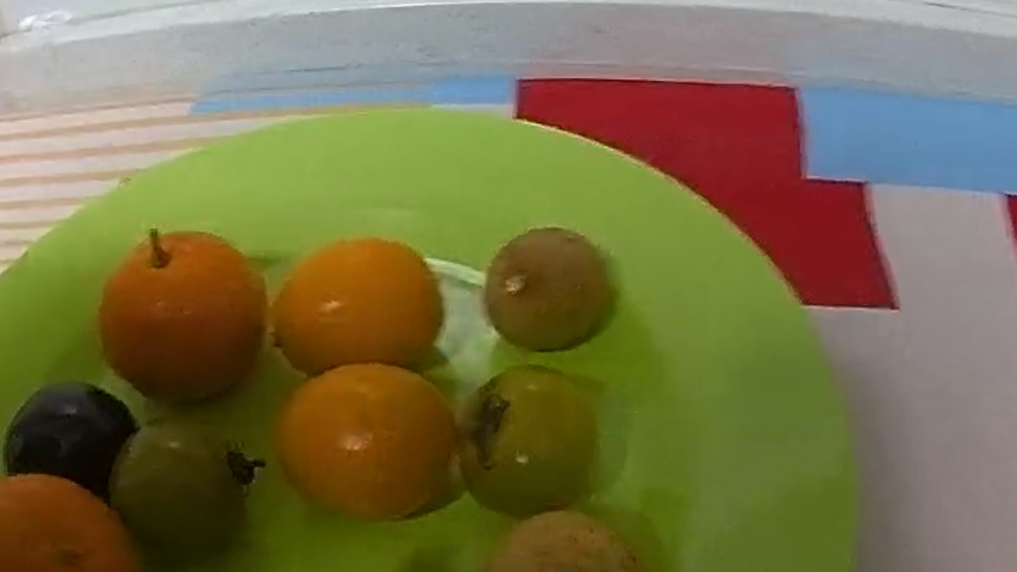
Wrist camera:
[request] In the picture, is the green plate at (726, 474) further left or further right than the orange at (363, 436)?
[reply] right
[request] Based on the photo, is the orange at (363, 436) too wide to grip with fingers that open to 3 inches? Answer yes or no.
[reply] no
